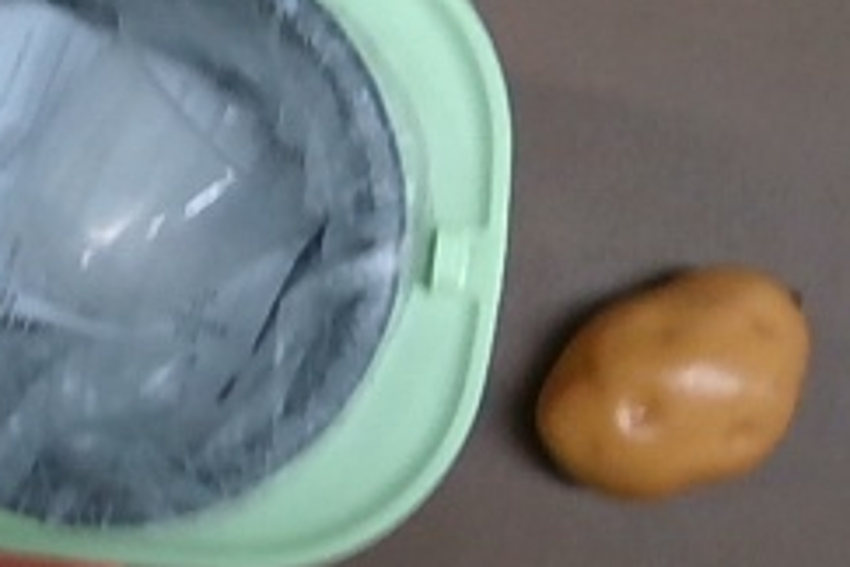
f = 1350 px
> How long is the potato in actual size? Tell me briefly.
Approximately 90 millimeters.
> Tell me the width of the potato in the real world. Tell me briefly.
My estimate is 64 millimeters.
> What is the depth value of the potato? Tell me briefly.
Maybe 423 millimeters.
